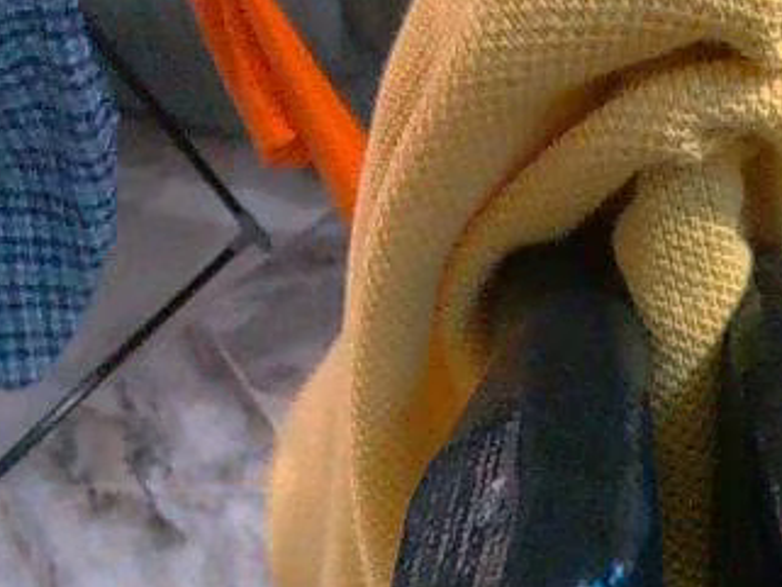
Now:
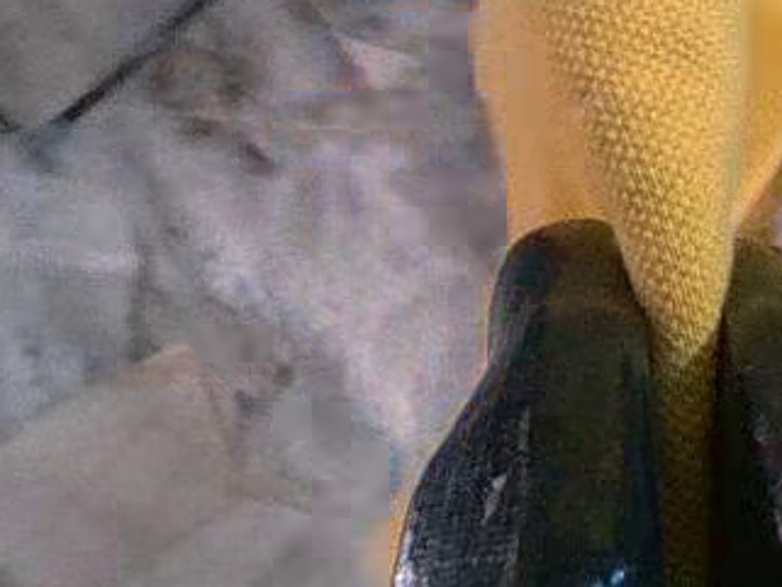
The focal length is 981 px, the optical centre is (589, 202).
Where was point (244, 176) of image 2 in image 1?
[149, 551]
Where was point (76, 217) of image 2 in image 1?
out of view
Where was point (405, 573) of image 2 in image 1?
on the gripper
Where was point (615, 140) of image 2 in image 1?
moved
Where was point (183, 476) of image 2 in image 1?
out of view
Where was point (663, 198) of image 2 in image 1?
moved
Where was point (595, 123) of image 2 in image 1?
moved
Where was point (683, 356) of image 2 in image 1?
moved
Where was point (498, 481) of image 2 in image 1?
on the gripper
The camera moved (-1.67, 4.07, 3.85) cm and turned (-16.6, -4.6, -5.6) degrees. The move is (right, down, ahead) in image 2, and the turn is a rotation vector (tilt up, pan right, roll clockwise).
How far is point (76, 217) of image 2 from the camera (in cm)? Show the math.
In image 1: out of view, so can't triangulate
Depth by eye ≈ 100.3 cm
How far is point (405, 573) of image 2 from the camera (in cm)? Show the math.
In image 1: it moves with the camera, so can't triangulate
Depth by eye ≈ 6.0 cm
